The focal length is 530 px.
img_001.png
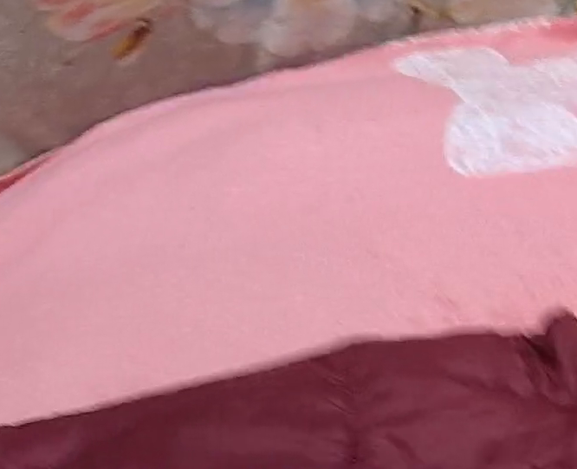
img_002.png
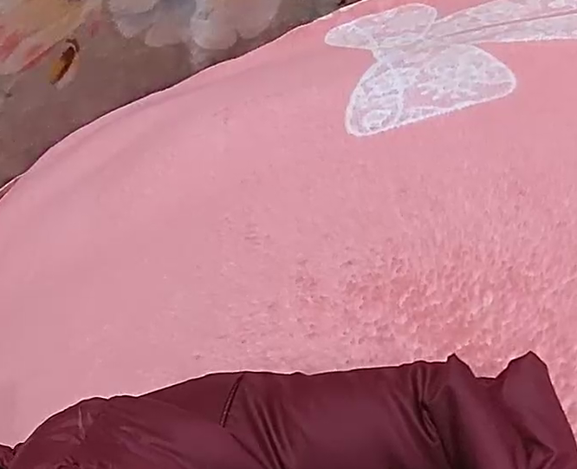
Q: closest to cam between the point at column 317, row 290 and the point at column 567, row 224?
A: the point at column 567, row 224
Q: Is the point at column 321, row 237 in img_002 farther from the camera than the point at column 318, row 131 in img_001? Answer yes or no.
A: no
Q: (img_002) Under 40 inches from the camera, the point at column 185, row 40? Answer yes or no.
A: yes
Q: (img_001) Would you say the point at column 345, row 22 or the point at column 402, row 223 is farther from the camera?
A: the point at column 345, row 22
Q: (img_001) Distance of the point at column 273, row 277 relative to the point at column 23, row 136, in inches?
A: 16.8 inches
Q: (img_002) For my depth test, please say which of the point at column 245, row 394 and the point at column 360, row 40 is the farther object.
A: the point at column 360, row 40
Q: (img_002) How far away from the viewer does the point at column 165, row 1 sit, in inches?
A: 19.5 inches
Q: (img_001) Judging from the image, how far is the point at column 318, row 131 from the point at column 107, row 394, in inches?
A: 9.5 inches
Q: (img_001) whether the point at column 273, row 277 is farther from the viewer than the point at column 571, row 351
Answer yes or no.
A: yes
